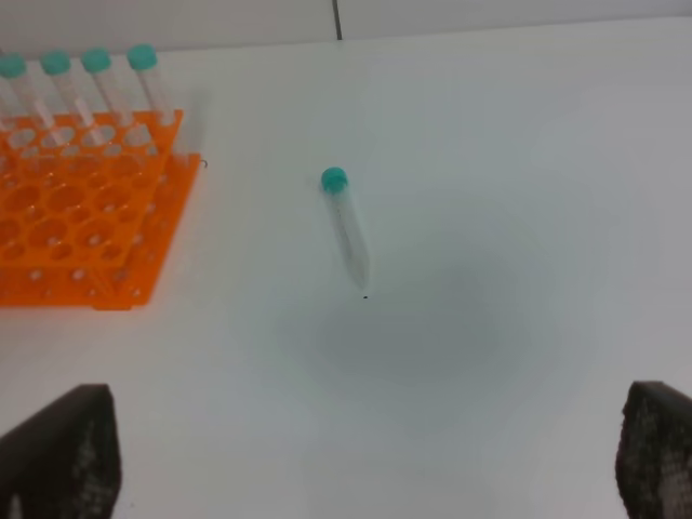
> How far to the left or right of where the gripper is pointing is the test tube rack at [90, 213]? A rough figure will do.
The horizontal offset in the image from the tool tip to the test tube rack is 8 inches to the left.
> From this vantage point, how far off is the test tube rack? A rough figure will do.
From the lens, the test tube rack is about 20 inches away.
